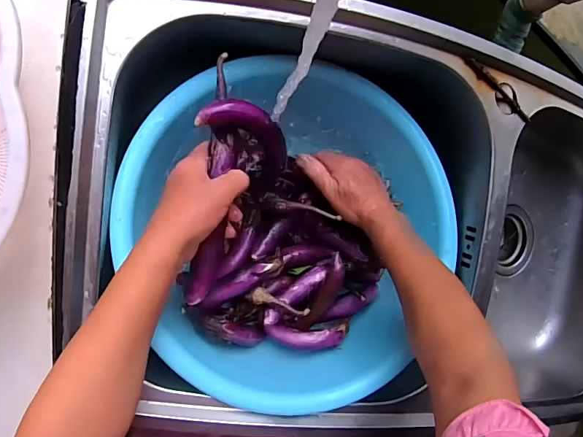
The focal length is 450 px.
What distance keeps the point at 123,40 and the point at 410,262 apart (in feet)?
1.052

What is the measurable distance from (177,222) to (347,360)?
0.263 m

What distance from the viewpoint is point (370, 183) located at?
1.597 ft

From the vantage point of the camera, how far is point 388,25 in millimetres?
396

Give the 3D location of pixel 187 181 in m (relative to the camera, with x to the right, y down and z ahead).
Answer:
(-0.087, -0.032, 0.369)

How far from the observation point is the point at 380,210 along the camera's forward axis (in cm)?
45.7

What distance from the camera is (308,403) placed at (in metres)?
0.431

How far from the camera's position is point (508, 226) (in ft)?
2.251

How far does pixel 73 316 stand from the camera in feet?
1.174

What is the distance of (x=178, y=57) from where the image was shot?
421 millimetres

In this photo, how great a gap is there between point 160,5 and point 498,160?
14.45 inches

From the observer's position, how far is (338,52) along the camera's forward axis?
1.589 feet

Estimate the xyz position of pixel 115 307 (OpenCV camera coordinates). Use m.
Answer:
(-0.123, 0.063, 0.295)

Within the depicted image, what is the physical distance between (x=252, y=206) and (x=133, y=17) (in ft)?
0.773

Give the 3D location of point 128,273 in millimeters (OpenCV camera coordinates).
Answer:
(-120, 41, 316)

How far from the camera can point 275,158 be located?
1.417 feet
